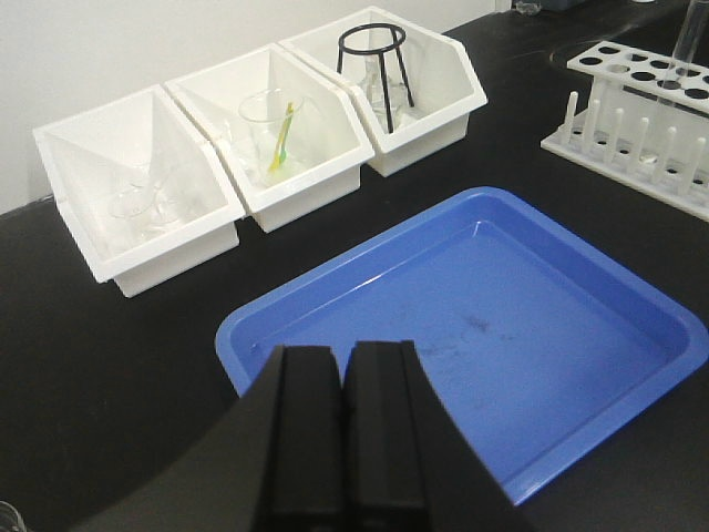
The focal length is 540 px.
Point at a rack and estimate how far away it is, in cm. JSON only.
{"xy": [643, 111], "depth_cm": 57.0}
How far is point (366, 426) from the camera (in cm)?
8.7
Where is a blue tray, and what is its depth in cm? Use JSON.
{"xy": [499, 321], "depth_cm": 48.3}
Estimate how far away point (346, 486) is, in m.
0.077
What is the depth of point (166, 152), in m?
0.667
